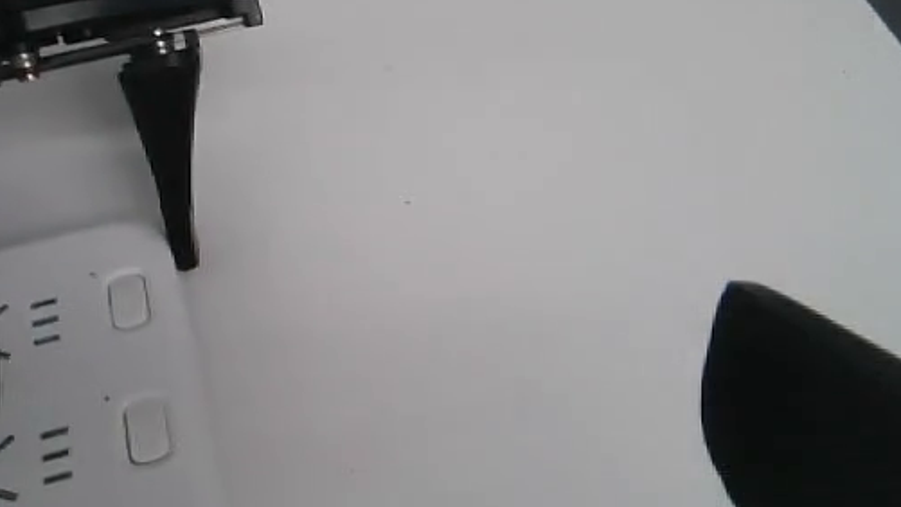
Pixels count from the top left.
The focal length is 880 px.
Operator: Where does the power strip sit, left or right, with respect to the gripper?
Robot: left
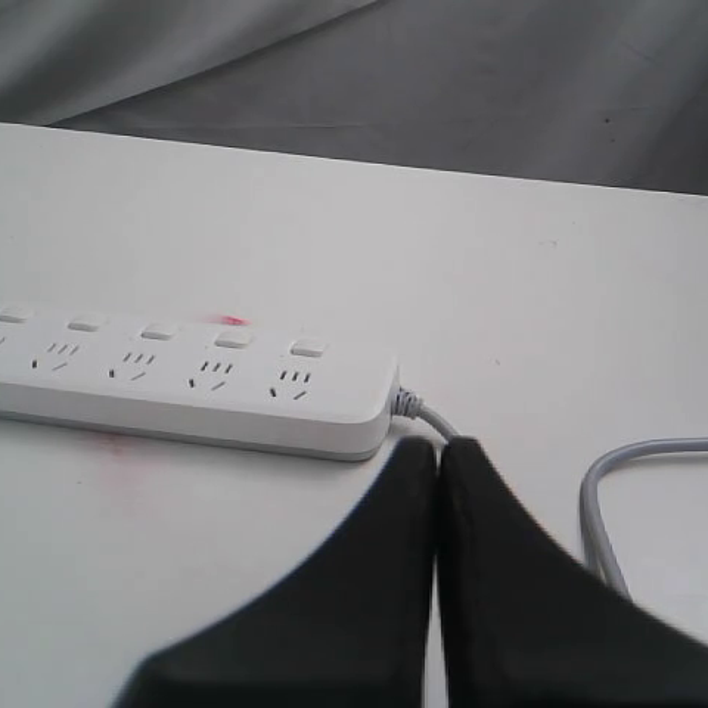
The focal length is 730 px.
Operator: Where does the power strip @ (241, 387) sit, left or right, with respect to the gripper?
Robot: left
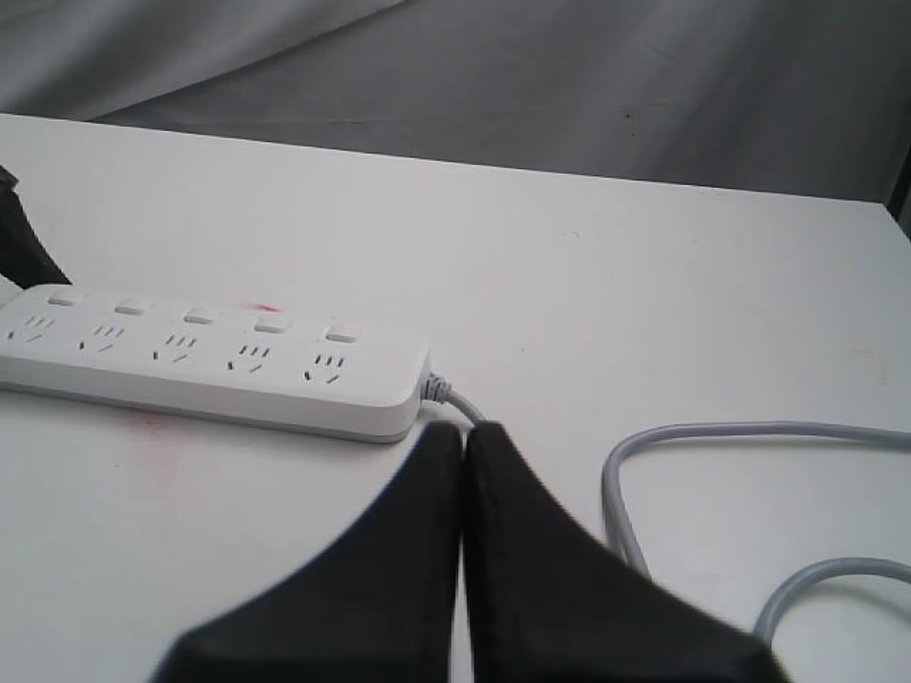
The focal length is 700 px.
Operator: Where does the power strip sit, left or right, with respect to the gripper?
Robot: left
